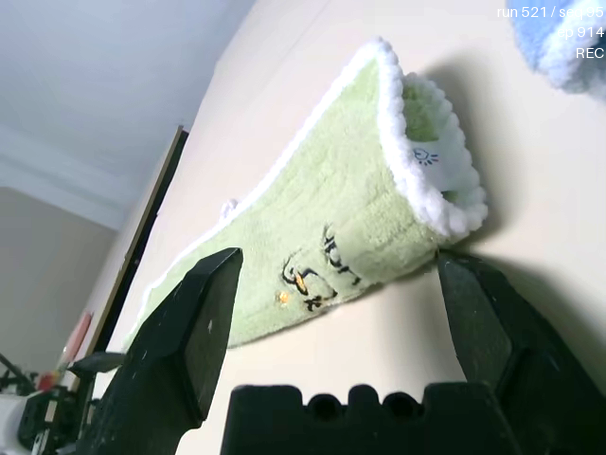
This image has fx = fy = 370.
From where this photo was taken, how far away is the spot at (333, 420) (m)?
0.065
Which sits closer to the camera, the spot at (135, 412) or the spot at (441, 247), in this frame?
spot at (135, 412)
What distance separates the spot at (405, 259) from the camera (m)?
0.137
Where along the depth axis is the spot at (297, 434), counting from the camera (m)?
0.061
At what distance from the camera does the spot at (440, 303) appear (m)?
0.128
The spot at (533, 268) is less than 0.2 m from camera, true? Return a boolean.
true
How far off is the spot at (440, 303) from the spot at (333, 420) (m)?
0.076
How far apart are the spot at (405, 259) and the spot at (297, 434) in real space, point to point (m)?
0.089
